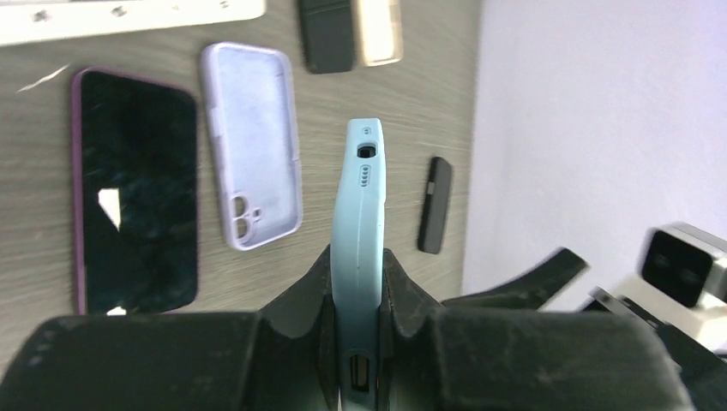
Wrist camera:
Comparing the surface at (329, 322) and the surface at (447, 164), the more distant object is the surface at (447, 164).
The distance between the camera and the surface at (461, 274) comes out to 0.755 meters.
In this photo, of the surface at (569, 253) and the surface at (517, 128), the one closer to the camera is the surface at (569, 253).
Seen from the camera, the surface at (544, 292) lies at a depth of 0.258 meters.
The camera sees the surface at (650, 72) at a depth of 0.601 meters.
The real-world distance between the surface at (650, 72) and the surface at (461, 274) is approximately 0.476 meters.
